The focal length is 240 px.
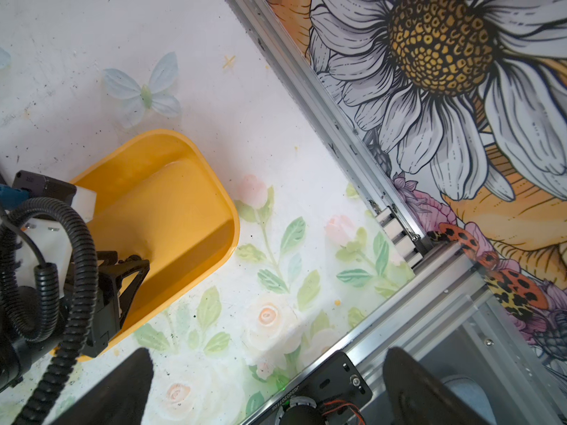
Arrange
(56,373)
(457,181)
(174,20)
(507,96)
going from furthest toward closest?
1. (174,20)
2. (457,181)
3. (507,96)
4. (56,373)

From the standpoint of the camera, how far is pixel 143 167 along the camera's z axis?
0.300 metres

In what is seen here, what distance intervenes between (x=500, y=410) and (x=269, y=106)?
1.684 ft

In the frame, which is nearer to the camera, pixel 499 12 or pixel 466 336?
pixel 499 12

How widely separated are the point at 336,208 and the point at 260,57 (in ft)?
0.755

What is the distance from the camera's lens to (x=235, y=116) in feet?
1.116

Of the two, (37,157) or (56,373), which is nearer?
(56,373)

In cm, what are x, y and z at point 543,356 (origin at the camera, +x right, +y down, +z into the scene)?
(36.0, 18.7, 34.6)

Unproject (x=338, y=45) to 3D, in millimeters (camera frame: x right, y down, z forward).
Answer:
(72, -207, 333)

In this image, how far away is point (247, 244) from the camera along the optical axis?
0.326 metres

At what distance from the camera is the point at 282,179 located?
339mm

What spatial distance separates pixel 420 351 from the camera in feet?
1.113

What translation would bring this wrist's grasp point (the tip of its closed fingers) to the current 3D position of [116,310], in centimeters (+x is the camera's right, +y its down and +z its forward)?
(-15.3, 3.3, 12.3)

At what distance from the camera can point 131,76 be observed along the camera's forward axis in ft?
1.082

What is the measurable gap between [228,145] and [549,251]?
375mm

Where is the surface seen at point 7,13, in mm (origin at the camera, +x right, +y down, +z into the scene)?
(-380, -257, 319)

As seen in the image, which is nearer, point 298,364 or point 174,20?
point 298,364

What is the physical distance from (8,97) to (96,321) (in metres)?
0.338

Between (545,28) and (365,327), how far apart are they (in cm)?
31.3

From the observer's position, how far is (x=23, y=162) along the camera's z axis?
304mm

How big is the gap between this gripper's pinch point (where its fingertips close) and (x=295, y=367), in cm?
23.9

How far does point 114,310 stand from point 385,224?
0.355 metres

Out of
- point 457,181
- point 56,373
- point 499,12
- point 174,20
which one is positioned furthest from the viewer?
point 174,20

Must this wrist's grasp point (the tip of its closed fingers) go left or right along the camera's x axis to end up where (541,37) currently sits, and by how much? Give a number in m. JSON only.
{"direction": "right", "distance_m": 0.178}

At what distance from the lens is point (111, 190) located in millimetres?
292

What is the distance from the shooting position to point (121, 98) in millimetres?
326

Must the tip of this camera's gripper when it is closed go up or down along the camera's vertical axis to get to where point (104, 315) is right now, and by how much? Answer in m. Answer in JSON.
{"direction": "down", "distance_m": 0.032}
